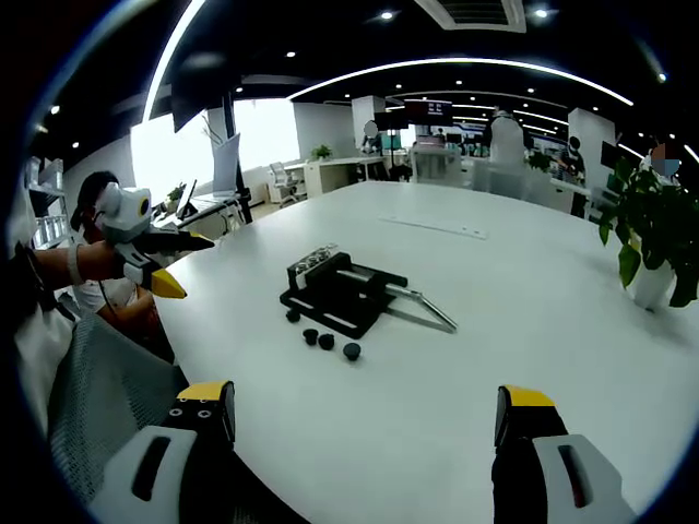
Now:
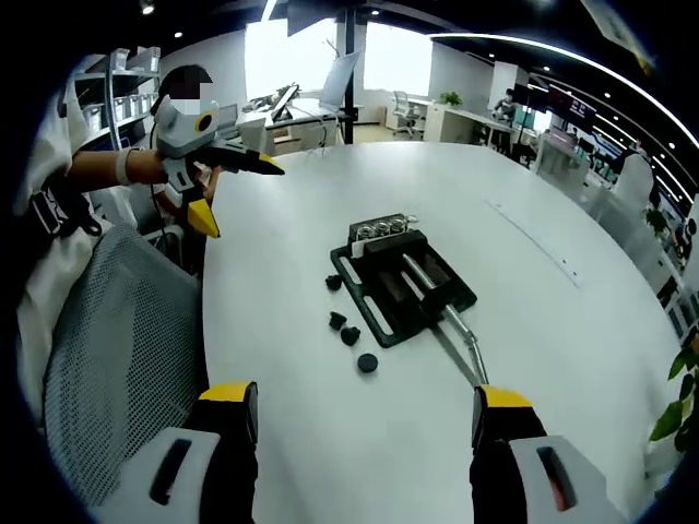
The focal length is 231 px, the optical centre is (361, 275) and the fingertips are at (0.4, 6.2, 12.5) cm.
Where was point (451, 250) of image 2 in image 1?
[371, 260]
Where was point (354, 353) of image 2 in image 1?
[336, 352]
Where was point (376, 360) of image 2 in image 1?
[358, 345]
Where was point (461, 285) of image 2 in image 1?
[390, 276]
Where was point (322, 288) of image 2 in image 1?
[286, 323]
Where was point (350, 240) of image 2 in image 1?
[291, 279]
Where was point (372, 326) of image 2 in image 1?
[340, 329]
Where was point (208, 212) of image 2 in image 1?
[170, 277]
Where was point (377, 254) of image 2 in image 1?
[317, 277]
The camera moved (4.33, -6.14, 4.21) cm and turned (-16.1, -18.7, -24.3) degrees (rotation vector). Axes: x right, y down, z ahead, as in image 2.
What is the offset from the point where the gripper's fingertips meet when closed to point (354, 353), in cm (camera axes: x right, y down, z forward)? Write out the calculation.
In image 1: (336, 352)
Lens distortion: small
With the camera's turn undone = (336, 352) rotated by (16.1, 18.7, 24.3) degrees = (395, 285)
Parallax in y = 285 - 353 = -68 px
Pixels from centre = 285 - 275 = 10 px
Depth = (focal length * move down - pixels from centre * move ahead) / parallax = (231 * (-6.14) - 10 * 4.21) / (-68) = (-1418.34 - 42.1) / (-68) = -1460.44 / (-68) = 21.5 cm
Right of the camera ~ -0.7 cm
Down from the camera ~ 7.6 cm
From the fingertips = (right, down, depth) - fingertips = (-0.7, 7.6, 21.5) - (0.4, 6.2, 12.5) = (-1.1, 1.4, 9.0) cm
If I closed now, would that point be between the fingertips? no
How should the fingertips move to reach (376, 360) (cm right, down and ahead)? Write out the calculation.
In image 1: (358, 345)
Lens distortion: small
With the camera's turn undone = (358, 345) rotated by (16.1, 18.7, 24.3) degrees = (417, 289)
Parallax in y = 289 - 360 = -71 px
Pixels from centre = 289 - 275 = 14 px
Depth = (focal length * move down - pixels from centre * move ahead) / parallax = (231 * (-6.14) - 14 * 4.21) / (-71) = (-1418.34 - 58.94) / (-71) = -1477.28 / (-71) = 20.8 cm
Right of the camera ~ 1.4 cm
Down from the camera ~ 8.0 cm
From the fingertips = (right, down, depth) - fingertips = (1.4, 8.0, 20.8) - (0.4, 6.2, 12.5) = (1.0, 1.8, 8.3) cm
If I closed now, would that point be between the fingertips? no
